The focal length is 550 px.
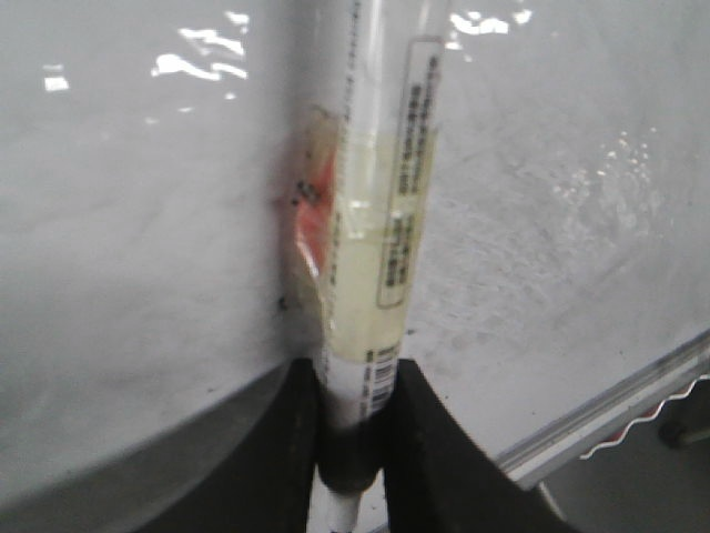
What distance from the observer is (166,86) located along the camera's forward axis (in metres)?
0.09

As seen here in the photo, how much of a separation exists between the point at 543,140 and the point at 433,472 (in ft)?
0.31

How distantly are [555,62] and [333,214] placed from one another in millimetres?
78

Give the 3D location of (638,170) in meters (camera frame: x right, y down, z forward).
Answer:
(0.086, -0.022, 0.168)

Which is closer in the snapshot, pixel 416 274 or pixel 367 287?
pixel 367 287

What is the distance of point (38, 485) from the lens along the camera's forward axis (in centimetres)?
10.3

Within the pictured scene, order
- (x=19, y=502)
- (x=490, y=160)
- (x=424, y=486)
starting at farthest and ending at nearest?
1. (x=490, y=160)
2. (x=19, y=502)
3. (x=424, y=486)

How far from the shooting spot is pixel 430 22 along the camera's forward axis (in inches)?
2.85

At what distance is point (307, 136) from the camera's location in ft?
0.34

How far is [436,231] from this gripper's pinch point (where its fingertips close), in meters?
0.04

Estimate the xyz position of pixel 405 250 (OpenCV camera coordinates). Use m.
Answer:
(0.008, 0.001, 0.086)

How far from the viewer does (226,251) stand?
105 mm

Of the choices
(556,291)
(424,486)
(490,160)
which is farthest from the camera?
(556,291)

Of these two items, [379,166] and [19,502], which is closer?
[379,166]

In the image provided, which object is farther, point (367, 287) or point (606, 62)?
point (606, 62)

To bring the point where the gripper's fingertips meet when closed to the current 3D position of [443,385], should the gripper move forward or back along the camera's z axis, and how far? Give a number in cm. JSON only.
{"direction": "forward", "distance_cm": 4.0}

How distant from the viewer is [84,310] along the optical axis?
9.5cm

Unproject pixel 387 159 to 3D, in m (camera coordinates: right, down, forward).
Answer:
(0.005, -0.012, 0.079)

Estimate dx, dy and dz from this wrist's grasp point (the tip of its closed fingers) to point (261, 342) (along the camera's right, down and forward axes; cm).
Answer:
(-2.0, -1.2, 0.1)

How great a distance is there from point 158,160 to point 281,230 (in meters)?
0.03

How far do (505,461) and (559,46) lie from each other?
13.3 cm

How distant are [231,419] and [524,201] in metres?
0.09

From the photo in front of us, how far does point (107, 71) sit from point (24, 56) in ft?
0.04

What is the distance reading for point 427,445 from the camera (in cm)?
8.1

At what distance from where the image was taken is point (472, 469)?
7.5 cm

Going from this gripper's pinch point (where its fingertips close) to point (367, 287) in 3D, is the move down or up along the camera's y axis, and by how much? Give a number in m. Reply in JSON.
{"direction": "up", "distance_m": 0.026}

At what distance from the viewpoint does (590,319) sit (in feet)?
0.61
